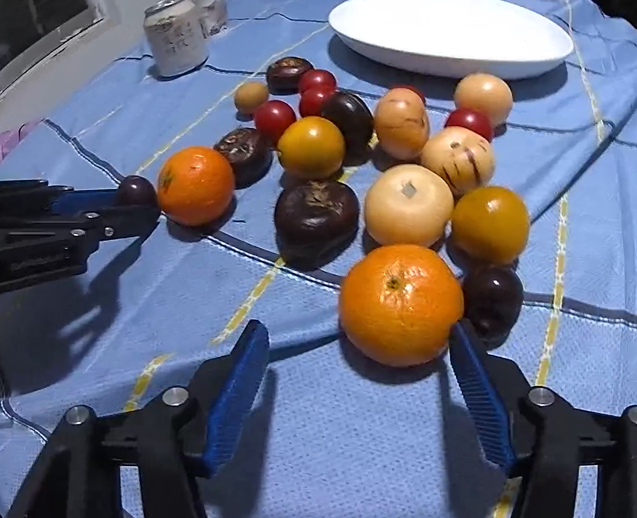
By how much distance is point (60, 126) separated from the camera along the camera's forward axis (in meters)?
0.36

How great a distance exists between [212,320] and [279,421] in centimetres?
6.0

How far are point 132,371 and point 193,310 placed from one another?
1.89 inches

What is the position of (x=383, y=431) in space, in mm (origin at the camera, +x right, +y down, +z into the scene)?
(24, 68, 128)

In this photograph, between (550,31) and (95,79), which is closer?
(550,31)

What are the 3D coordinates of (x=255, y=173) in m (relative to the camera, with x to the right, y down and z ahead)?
(-0.040, -0.053, 0.219)

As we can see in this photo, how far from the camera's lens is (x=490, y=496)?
0.10m

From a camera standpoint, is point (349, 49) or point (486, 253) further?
point (349, 49)

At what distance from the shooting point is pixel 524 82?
25.9 cm

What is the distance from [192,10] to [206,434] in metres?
0.42

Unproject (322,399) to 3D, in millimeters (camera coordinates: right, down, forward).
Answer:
(1, 58, 140)

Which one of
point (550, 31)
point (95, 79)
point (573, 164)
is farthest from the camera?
point (95, 79)

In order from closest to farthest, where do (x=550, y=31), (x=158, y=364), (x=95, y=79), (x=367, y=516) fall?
(x=367, y=516), (x=158, y=364), (x=550, y=31), (x=95, y=79)

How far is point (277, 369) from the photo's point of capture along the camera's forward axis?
150mm

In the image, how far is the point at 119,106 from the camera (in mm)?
348

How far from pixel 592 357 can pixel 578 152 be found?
5.28 inches

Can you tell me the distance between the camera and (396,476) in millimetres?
116

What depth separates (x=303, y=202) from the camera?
0.18 metres

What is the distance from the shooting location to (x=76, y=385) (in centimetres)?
15.3

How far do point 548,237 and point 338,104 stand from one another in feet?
0.47

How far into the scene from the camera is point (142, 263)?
7.80 inches

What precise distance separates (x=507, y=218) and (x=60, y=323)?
25.7 centimetres

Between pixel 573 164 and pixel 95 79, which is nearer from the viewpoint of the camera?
pixel 573 164
